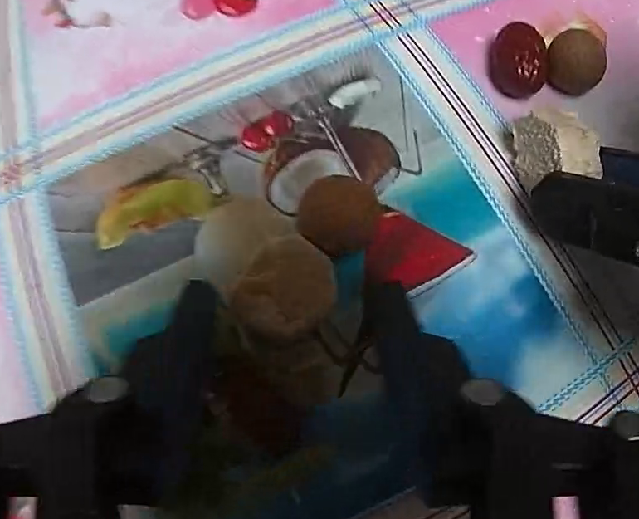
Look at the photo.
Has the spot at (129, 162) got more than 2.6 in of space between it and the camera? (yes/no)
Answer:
Yes.
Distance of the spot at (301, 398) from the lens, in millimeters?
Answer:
127 mm.
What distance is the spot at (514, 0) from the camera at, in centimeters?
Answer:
17.4 cm.
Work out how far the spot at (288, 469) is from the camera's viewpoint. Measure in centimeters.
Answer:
12.1 cm.
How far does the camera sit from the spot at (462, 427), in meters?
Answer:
0.080 m.
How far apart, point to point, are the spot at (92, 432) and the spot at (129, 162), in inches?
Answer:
4.0 in.
